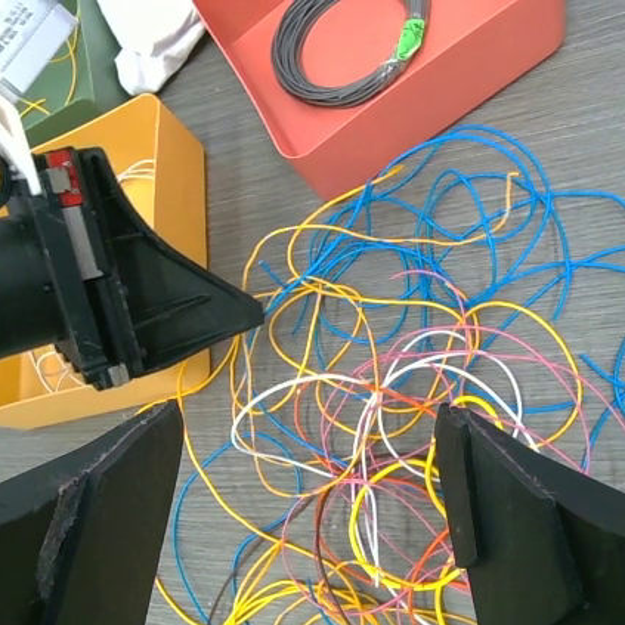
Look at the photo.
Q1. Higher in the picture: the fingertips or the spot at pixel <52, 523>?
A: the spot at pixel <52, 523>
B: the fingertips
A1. B: the fingertips

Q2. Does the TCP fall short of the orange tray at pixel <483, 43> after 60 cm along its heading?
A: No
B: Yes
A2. A: No

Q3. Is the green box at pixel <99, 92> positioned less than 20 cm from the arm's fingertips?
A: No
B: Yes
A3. A: No

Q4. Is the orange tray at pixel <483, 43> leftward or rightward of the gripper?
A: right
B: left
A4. A: right

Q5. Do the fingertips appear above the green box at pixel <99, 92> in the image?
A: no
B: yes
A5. A: no

